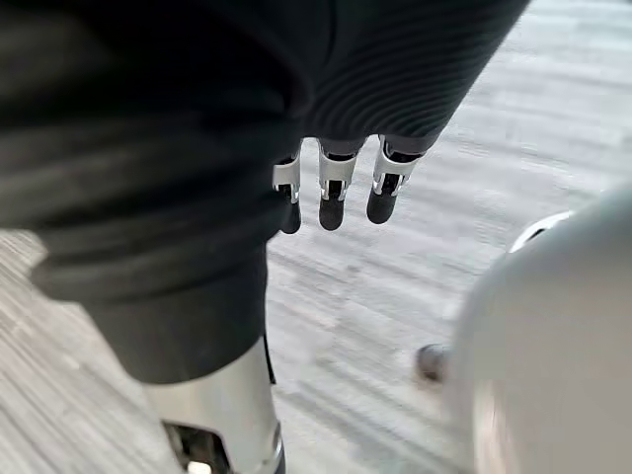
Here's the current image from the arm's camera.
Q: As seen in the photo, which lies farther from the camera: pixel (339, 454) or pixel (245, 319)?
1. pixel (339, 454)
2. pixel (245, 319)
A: 1
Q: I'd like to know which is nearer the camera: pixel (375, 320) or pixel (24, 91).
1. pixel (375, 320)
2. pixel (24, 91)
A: 2
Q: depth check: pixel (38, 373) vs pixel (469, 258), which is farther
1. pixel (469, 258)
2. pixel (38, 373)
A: 2
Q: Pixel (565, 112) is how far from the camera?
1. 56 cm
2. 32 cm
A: 1
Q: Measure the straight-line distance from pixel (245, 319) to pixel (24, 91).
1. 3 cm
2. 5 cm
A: 2
